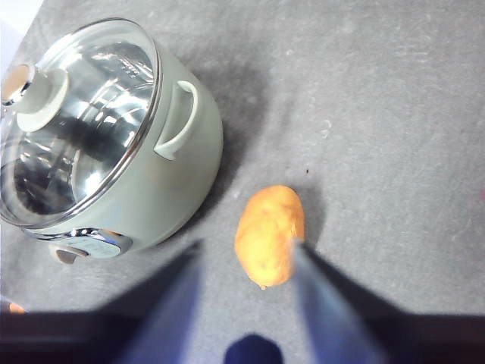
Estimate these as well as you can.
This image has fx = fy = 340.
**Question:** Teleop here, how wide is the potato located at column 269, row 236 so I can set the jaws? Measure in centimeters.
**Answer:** Probably around 5.4 centimeters.

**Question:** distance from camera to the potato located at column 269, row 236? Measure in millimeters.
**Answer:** It's about 293 millimeters away.

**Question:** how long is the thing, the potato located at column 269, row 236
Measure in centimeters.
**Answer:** Around 9.1 centimeters, longest side.

